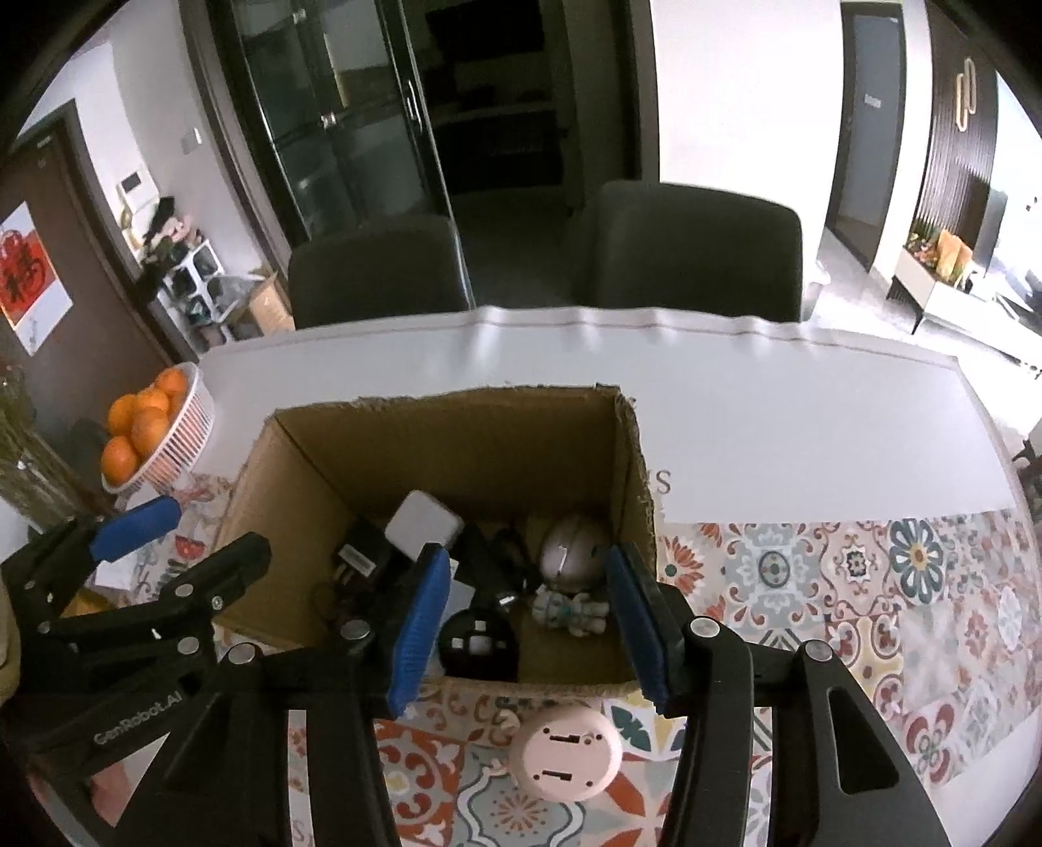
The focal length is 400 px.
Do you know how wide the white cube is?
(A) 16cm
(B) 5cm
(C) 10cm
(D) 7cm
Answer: (B)
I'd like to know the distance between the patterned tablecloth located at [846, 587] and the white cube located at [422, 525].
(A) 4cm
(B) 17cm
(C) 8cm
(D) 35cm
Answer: (D)
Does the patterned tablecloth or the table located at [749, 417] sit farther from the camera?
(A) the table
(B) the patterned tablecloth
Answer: (A)
